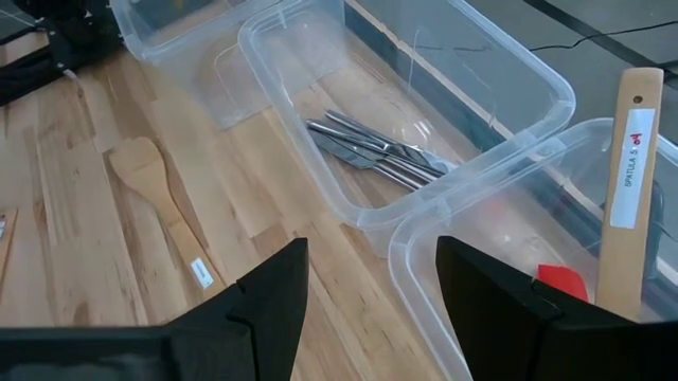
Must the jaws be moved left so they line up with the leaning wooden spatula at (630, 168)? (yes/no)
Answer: no
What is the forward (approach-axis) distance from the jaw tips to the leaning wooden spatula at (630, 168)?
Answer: 10.2 centimetres.
